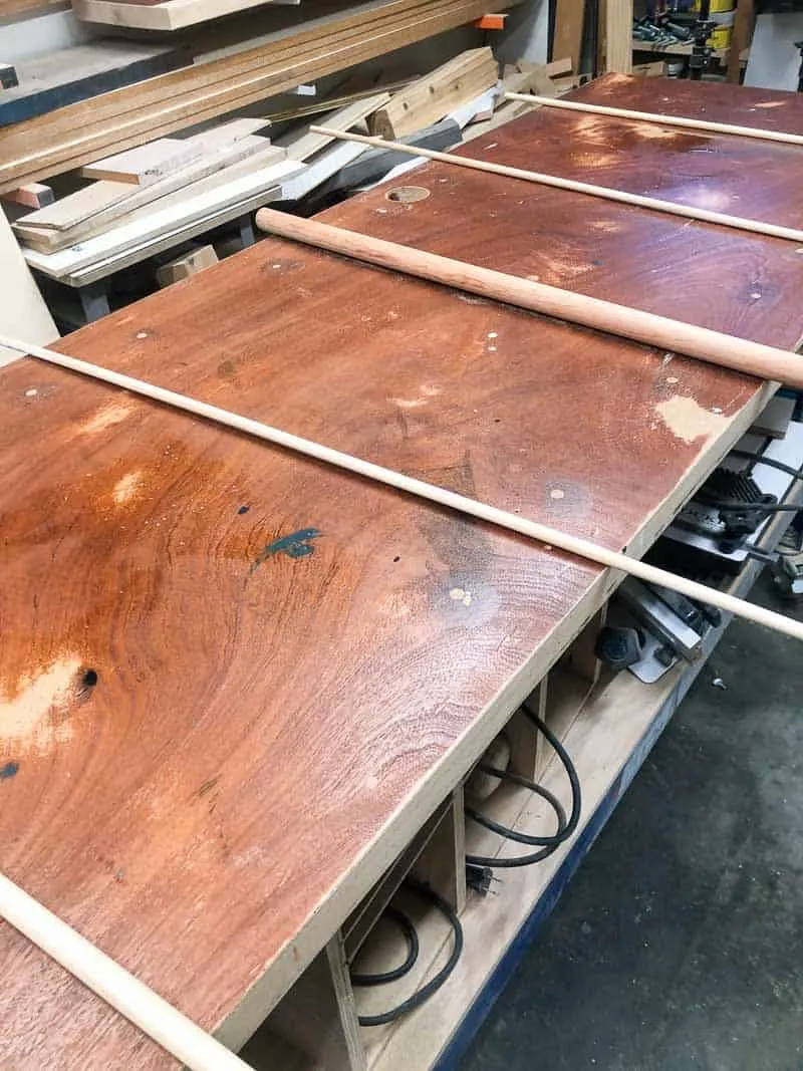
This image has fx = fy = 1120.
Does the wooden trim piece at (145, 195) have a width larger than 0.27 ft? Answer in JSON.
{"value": false}
